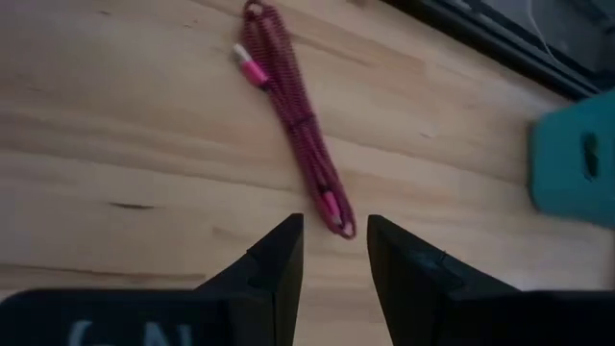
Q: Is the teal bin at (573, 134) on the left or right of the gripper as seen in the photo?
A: The teal bin at (573, 134)? right.
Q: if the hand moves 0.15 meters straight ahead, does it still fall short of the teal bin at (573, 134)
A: yes
